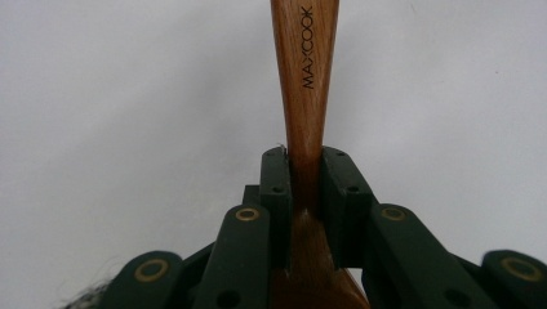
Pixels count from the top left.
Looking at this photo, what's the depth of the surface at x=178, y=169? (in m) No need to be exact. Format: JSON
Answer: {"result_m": 0.15}
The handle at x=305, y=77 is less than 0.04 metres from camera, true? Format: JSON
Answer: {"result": false}
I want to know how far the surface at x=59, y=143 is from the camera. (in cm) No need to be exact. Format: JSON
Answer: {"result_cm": 15}
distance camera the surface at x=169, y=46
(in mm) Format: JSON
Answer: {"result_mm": 162}
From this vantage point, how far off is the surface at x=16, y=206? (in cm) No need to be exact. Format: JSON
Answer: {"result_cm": 14}
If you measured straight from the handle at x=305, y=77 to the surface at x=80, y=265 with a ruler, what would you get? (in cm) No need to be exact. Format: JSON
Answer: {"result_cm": 14}
